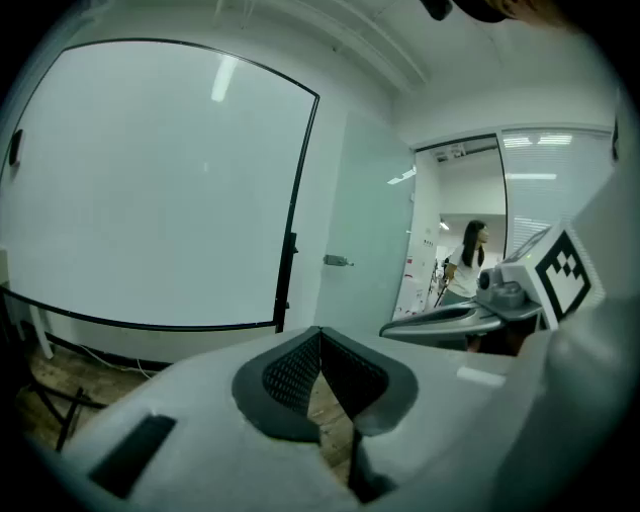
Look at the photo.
Does the spot at pixel (182, 296) appear closer to the camera than the spot at pixel (339, 145) in this picture? Yes or no? yes
Quick one: the spot at pixel (239, 230) nearer the lens than the spot at pixel (325, 211)? Yes or no? yes
What's the distance to the spot at pixel (190, 315) from the camera position? Close to 33.6 cm.
Distance of the spot at pixel (190, 315) relative to the spot at pixel (343, 248)? Around 97.1 cm, point to point.
the camera and the spot at pixel (343, 248) more than 270 cm apart? Yes or no? no
Length of the straight line joining the spot at pixel (182, 296) and the spot at pixel (359, 144)? About 144.3 cm apart.
Would you say the spot at pixel (359, 144) sits under 200 cm away from the camera? Yes or no? yes
